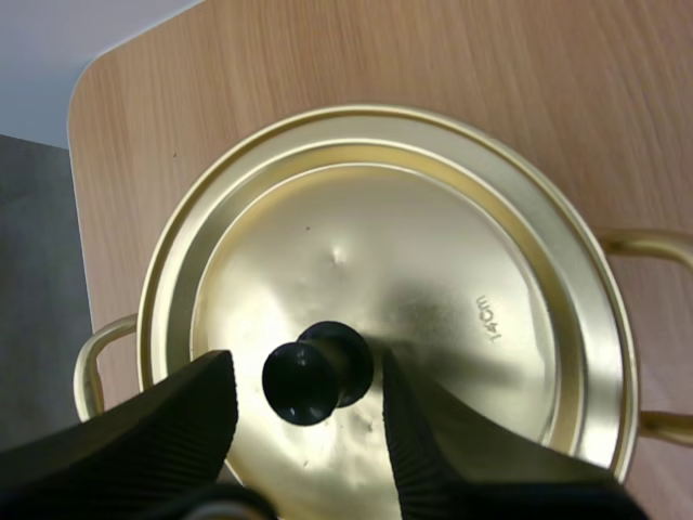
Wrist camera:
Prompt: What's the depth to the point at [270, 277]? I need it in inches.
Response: 6.0 inches

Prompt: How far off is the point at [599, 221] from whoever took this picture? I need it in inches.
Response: 6.9 inches

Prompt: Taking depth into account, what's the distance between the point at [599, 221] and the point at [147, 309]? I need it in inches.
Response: 7.3 inches

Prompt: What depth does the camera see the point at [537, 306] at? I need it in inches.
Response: 4.7 inches

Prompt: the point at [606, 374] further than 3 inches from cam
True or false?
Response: true

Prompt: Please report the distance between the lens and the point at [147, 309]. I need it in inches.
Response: 6.4 inches

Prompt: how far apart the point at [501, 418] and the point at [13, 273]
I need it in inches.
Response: 71.5 inches

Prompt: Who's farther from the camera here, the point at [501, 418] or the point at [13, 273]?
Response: the point at [13, 273]

